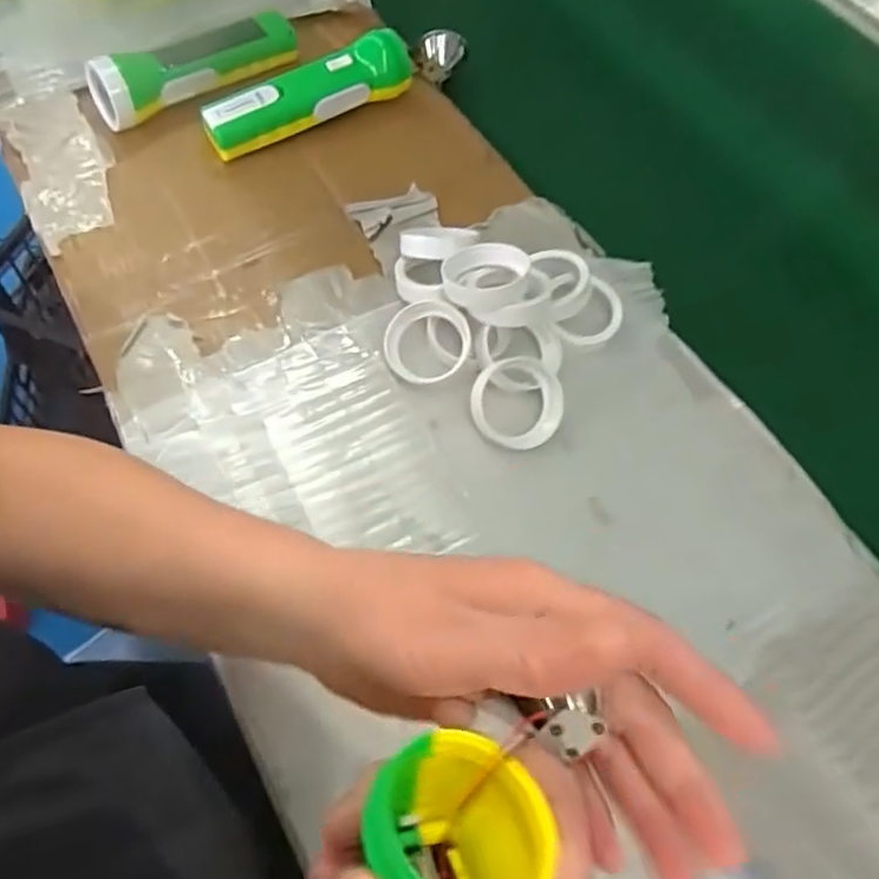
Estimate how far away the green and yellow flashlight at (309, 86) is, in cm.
54.2
